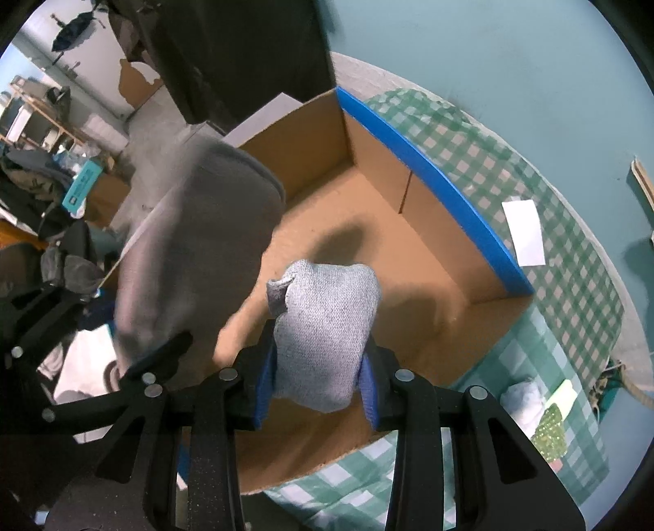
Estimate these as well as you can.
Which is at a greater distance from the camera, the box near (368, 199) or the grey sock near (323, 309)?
box
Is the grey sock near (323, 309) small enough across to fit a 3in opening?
Yep
